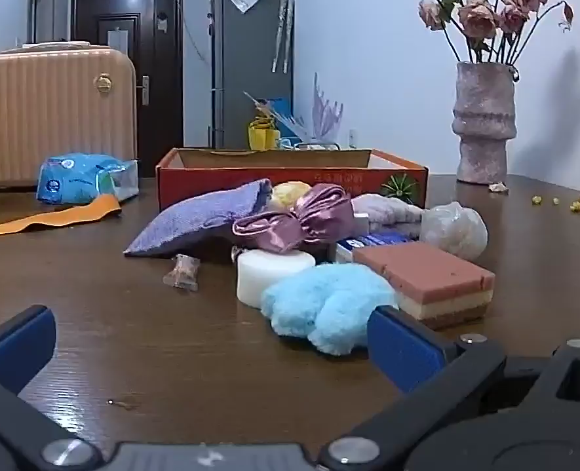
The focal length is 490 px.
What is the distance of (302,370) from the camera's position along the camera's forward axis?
0.27 meters

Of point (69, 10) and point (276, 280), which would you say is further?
point (69, 10)

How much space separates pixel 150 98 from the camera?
15.173ft

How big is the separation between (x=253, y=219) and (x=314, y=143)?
90.00 inches

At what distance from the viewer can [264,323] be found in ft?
1.07

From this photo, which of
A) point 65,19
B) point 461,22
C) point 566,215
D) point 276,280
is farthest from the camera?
point 65,19

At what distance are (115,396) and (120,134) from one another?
0.59 metres

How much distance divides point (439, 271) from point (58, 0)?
15.467 ft

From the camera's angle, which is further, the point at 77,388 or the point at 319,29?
the point at 319,29

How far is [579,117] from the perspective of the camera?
86.7 cm

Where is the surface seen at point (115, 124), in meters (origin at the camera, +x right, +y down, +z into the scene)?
(-0.274, -0.175, 0.728)

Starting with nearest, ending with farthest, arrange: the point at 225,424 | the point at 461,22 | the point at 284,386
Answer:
the point at 225,424 → the point at 284,386 → the point at 461,22

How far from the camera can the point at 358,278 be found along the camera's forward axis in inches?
12.24

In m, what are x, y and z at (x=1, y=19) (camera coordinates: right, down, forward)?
(-1.770, -1.340, 2.450)

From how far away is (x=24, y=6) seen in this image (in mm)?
2872

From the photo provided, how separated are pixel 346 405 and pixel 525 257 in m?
0.33

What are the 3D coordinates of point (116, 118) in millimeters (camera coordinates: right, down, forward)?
(-272, -184, 726)

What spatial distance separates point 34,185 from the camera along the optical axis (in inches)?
28.49

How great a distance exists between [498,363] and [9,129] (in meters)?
0.79

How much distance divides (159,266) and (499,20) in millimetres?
665

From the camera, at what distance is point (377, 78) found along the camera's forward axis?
6.246 ft

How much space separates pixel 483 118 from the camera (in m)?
0.86
